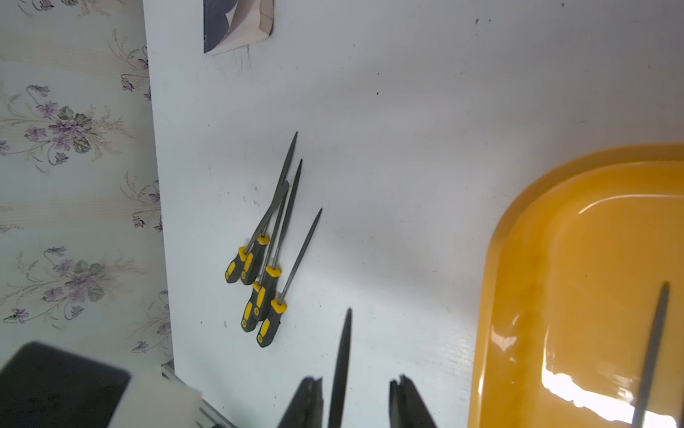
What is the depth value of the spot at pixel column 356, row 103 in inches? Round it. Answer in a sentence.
Looking through the camera, the spot at pixel column 356, row 103 is about 10 inches away.
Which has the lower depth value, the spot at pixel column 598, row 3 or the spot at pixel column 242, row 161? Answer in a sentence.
Of the spot at pixel column 598, row 3 and the spot at pixel column 242, row 161, the lower depth value goes to the spot at pixel column 598, row 3.
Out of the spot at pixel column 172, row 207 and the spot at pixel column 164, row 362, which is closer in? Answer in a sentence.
In the comparison between the spot at pixel column 172, row 207 and the spot at pixel column 164, row 362, the closer to the camera is the spot at pixel column 172, row 207.
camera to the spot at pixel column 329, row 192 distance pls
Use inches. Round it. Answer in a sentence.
Along the camera's viewing axis, the spot at pixel column 329, row 192 is 11 inches out.
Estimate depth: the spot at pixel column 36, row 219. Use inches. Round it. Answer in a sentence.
The distance between the lens and the spot at pixel column 36, row 219 is 20 inches.
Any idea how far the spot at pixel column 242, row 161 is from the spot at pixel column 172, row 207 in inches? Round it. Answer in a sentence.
Going straight from the spot at pixel column 242, row 161 to the spot at pixel column 172, row 207 covers 8 inches.
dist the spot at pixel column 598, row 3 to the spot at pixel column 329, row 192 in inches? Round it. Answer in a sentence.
The actual distance between the spot at pixel column 598, row 3 and the spot at pixel column 329, row 192 is close to 8 inches.
